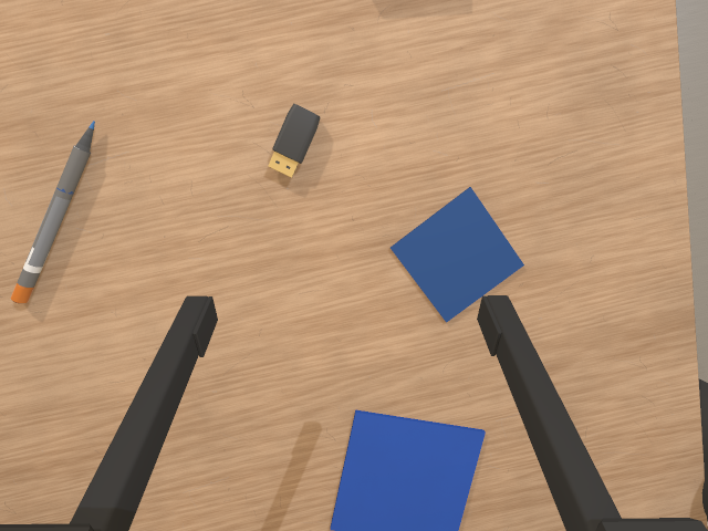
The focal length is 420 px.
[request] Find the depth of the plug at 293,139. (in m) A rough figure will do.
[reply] about 0.22m
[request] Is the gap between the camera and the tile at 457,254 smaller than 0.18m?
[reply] nope
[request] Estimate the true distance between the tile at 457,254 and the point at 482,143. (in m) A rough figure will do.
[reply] about 0.07m
